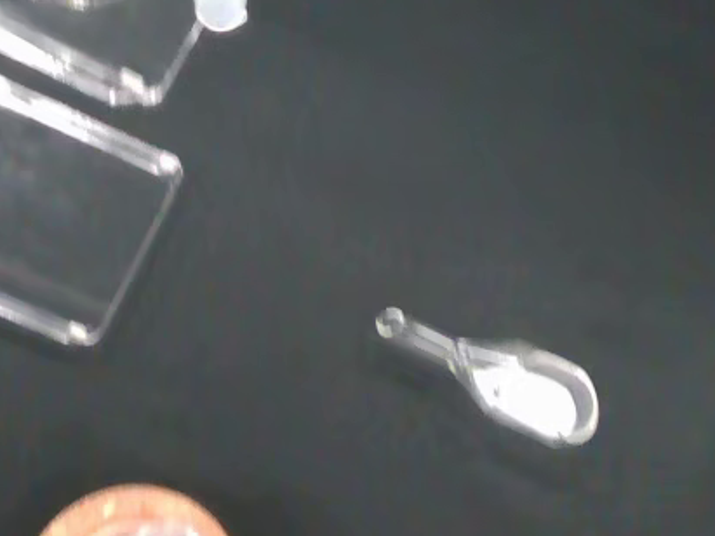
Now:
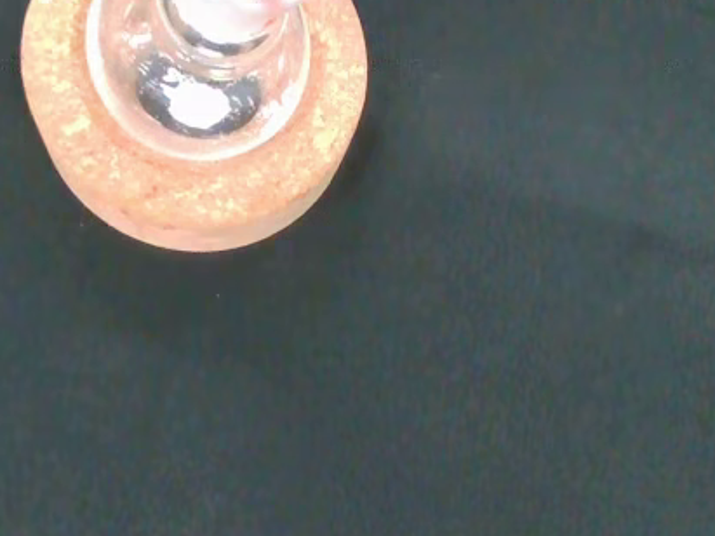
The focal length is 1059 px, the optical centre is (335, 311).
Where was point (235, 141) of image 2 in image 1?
out of view
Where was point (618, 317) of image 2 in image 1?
out of view
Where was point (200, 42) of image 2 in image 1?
out of view
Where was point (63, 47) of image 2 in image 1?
out of view
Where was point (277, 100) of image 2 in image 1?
out of view
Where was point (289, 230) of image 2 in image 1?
out of view
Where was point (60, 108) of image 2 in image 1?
out of view
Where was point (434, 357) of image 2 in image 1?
out of view
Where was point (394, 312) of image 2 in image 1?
out of view
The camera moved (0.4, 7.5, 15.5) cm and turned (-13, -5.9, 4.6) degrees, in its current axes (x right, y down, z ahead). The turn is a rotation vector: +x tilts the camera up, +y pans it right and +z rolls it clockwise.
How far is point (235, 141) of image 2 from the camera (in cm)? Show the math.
Match in image 1: out of view, so can't triangulate
Depth ≈ 24.0 cm
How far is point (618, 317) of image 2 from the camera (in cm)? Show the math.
Match in image 1: out of view, so can't triangulate
Depth ≈ 27.8 cm
